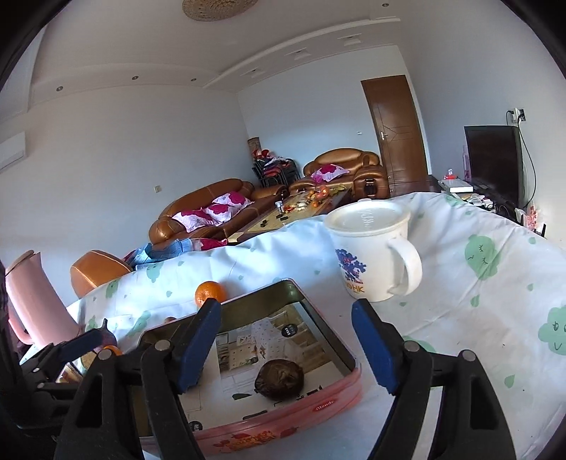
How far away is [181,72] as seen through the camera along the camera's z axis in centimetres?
231.6

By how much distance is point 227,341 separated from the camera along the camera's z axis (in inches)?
9.11

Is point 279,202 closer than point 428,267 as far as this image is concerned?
No

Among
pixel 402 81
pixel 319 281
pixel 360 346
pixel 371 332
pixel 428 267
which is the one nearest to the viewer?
pixel 371 332

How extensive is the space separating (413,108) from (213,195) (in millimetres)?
3877

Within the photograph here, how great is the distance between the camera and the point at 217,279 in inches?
13.08

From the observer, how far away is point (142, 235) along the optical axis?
235.0 centimetres

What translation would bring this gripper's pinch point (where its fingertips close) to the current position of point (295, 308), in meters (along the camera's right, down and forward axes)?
(0.011, 0.041, 0.122)

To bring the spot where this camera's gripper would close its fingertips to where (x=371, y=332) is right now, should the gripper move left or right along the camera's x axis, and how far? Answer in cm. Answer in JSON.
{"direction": "right", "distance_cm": 3.8}

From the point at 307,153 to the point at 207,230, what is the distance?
9.324ft

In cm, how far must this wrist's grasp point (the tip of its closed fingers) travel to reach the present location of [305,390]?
9.0

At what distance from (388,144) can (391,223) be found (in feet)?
13.678

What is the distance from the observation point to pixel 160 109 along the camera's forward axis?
246.2 centimetres

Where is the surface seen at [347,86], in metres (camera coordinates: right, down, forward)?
(1.179, -2.976, 3.189)

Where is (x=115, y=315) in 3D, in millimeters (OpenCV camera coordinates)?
(-342, 145, 320)

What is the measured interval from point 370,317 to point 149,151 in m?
3.306

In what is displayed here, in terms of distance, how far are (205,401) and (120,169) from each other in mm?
2962

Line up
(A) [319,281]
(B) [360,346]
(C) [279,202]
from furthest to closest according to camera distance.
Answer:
(C) [279,202], (A) [319,281], (B) [360,346]

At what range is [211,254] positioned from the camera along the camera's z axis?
0.358m

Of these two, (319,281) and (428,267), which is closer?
(428,267)

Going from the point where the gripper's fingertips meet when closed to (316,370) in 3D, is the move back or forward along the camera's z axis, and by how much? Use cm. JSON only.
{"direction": "forward", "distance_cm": 4.1}

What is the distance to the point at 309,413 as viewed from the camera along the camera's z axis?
112 millimetres

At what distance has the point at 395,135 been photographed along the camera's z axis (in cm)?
332.0

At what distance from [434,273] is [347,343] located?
138 millimetres

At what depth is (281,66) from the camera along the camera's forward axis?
3.173 metres

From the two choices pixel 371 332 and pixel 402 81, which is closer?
pixel 371 332

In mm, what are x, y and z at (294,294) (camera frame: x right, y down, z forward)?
(11, 61, 256)
